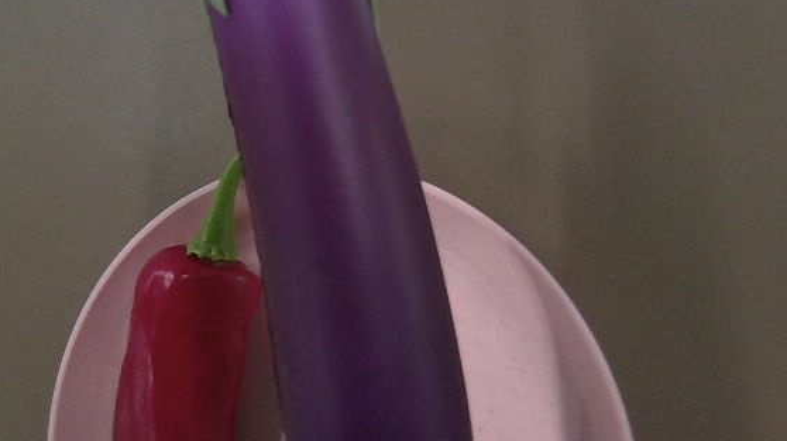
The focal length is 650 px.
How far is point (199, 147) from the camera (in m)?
0.279
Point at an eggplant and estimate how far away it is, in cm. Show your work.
Location: (361, 328)
Opposite edges: (248, 201), (417, 169)
Size in pixels = √((417 − 248)² + (201 − 169)²) = 172 px
Real size ≈ 2.9 cm
Depth = focal length × real size ÷ size in pixels = 650 × 2.9 ÷ 172 = 11.0 cm
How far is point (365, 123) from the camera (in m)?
0.105
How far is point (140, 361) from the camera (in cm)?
21.9
